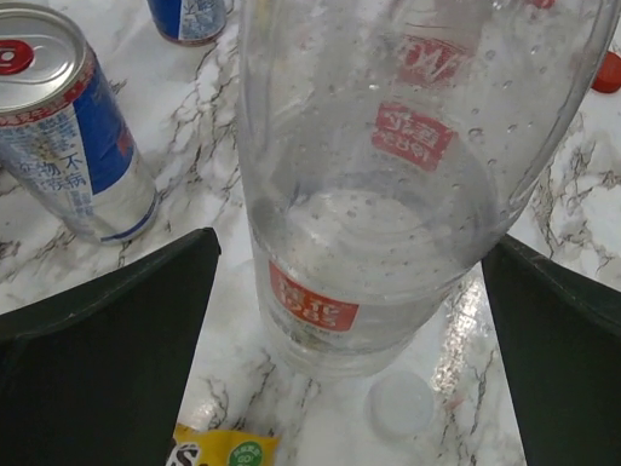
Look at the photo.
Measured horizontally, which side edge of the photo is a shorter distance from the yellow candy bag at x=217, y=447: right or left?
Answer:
Left.
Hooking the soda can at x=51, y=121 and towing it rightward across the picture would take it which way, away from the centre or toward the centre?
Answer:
Toward the centre.
